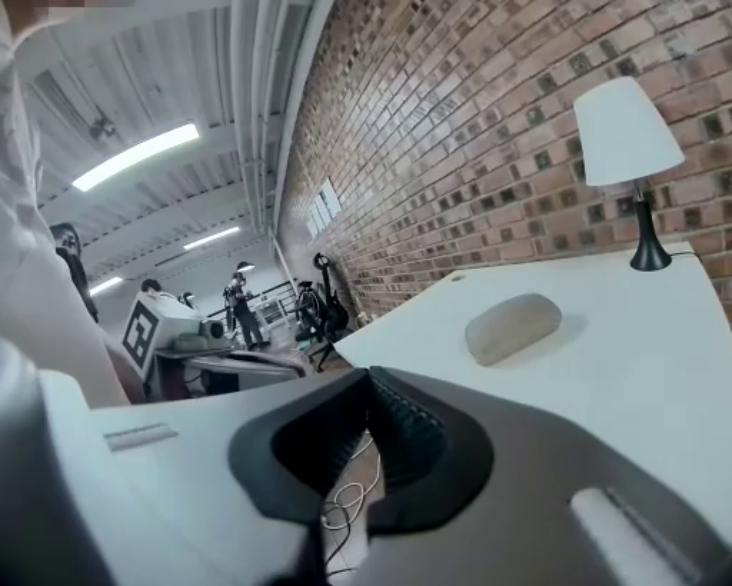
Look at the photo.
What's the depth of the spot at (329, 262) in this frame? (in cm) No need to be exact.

~229 centimetres

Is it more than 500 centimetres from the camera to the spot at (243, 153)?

no

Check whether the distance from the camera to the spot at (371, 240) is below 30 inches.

no

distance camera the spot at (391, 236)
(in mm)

~1204 millimetres

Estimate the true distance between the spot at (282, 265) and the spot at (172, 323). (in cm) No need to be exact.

~435 centimetres

